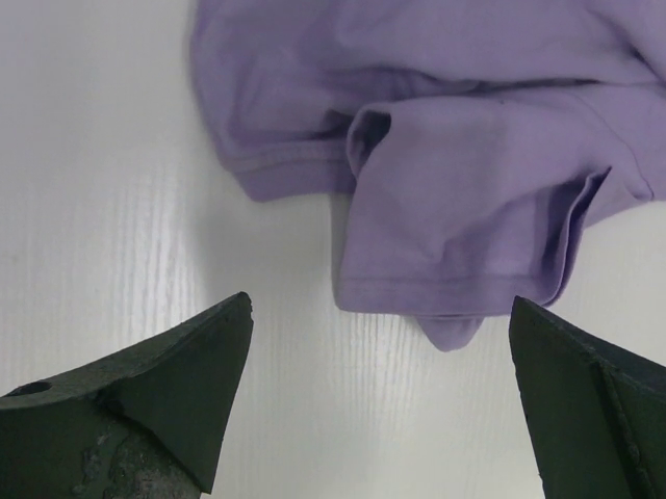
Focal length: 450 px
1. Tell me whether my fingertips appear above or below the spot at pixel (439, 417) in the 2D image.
The fingertips appear above the spot at pixel (439, 417) in the 2D image.
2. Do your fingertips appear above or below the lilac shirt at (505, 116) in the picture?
The fingertips appear below the lilac shirt at (505, 116) in the picture.
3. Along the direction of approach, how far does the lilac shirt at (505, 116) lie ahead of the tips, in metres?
Approximately 0.103 m.
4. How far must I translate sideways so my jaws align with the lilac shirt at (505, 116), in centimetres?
Maybe 5.9 cm to the right.
